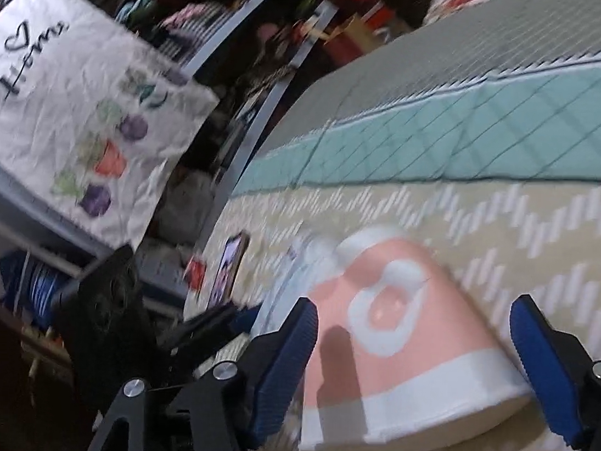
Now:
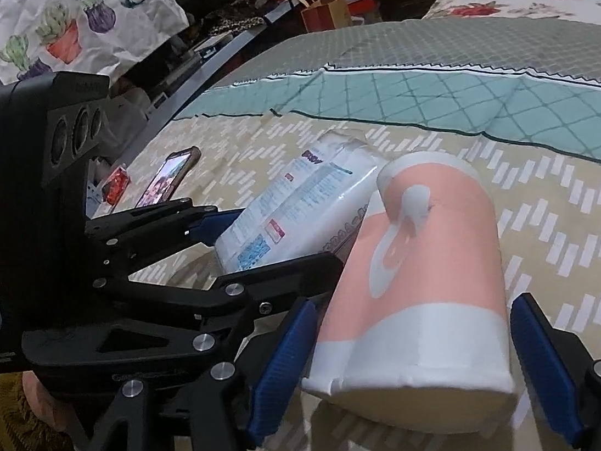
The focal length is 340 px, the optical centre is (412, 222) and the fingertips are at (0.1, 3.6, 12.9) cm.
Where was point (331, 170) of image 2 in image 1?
[296, 267]
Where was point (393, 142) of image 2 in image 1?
[373, 205]
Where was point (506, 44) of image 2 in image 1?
[473, 44]
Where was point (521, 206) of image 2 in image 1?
[470, 262]
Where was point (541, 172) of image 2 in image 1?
[493, 214]
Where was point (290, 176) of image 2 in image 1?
[279, 273]
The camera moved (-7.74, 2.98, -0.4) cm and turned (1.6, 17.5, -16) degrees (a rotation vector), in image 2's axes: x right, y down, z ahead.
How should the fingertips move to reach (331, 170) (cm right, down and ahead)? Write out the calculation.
Same point in image 1: (296, 267)
Lens distortion: small
Without the rotation = (296, 267) rotated by (-1.6, -17.5, 16) degrees = (151, 229)
Shift in x = 151 - 331 = -180 px
Pixels from centre = 151 - 412 = -261 px
Depth = (focal length · move right - pixels from centre · move ahead) / shift = (340 · (-7.74) - (-261) · (-0.4)) / (-180) = (-2631.6 - 104.4) / (-180) = -2736 / (-180) = 15.2 cm
Right of the camera ≈ -3.8 cm
Down from the camera ≈ -2.4 cm
Offset = (right, down, depth) - fingertips = (-3.8, -2.4, 15.2) - (0.1, 3.6, 12.9) = (-3.9, -6.0, 2.3) cm
Between the fingers? no
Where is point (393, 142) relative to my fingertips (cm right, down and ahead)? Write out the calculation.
Same point in image 1: (373, 205)
Lens distortion: small
Without the rotation = (373, 205) rotated by (-1.6, -17.5, 16) degrees = (268, 187)
Shift in x = 268 - 393 = -125 px
Pixels from centre = 268 - 412 = -144 px
Depth = (focal length · move right - pixels from centre · move ahead) / shift = (340 · (-7.74) - (-144) · (-0.4)) / (-125) = (-2631.6 - 57.6) / (-125) = -2689.2 / (-125) = 21.5 cm
Right of the camera ≈ -1.3 cm
Down from the camera ≈ -5.2 cm
Offset = (right, down, depth) - fingertips = (-1.3, -5.2, 21.5) - (0.1, 3.6, 12.9) = (-1.4, -8.8, 8.6) cm
Between the fingers? no
